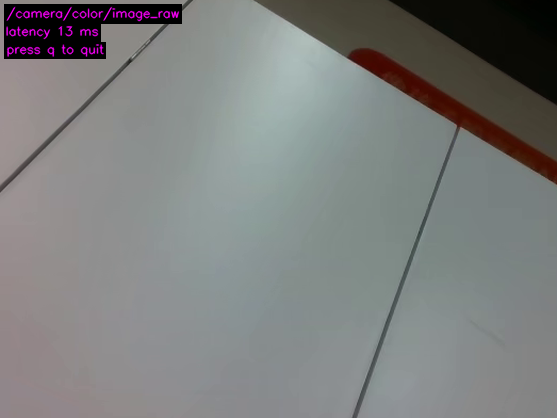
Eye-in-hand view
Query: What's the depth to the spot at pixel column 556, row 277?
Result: 807 millimeters.
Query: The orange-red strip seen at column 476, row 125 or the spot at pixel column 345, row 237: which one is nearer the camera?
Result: The spot at pixel column 345, row 237.
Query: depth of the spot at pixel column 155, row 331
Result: 596 millimeters.
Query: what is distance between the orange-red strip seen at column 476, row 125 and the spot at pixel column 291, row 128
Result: 1375 millimeters.
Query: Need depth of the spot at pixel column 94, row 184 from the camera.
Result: 658 millimeters.
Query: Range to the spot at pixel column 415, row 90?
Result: 2016 millimeters.
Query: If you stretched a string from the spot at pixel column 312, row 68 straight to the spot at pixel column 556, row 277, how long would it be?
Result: 407 millimeters.
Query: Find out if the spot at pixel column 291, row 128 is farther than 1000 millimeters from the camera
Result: Nope.
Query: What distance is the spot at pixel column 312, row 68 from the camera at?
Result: 867 millimeters.
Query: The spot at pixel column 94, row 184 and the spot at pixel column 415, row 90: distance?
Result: 1527 millimeters.
